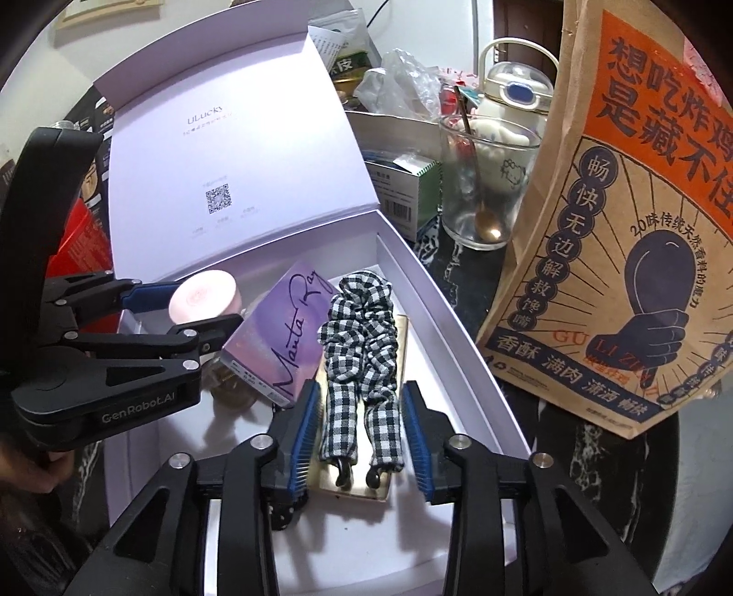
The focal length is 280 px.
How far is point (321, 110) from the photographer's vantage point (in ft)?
0.595

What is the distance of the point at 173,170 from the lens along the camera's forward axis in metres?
0.169

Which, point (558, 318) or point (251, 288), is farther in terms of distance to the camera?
point (251, 288)

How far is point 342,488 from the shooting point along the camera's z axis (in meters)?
0.107

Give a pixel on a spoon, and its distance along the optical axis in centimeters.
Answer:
(480,184), 19.8 centimeters

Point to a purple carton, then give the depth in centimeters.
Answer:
(284, 340), 15.6 centimeters

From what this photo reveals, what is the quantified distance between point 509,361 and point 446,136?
172mm

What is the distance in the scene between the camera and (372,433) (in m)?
0.102

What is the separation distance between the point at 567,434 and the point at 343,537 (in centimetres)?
15.5

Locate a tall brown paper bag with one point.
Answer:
(618, 229)

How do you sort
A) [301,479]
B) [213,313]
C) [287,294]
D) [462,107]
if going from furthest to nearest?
[462,107], [287,294], [213,313], [301,479]

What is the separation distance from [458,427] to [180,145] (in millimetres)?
293

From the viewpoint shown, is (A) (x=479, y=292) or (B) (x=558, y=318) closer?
(B) (x=558, y=318)

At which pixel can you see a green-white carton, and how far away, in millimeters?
(403, 193), 219 millimeters

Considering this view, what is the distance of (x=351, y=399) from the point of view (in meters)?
0.111

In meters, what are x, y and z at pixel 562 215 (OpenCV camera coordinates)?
(0.072, -0.035, 0.078)

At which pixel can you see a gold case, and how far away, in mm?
(362,485), 107 mm

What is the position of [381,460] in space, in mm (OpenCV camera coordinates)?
(8, 54, 95)

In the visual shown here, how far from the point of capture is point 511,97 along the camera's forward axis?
0.184m

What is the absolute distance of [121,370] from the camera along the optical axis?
2.98 inches

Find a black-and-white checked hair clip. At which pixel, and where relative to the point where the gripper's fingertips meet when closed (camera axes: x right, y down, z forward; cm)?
(360, 321), offset (-0.1, -3.3, 0.0)

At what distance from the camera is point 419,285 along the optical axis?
0.165 m

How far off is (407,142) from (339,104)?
66mm
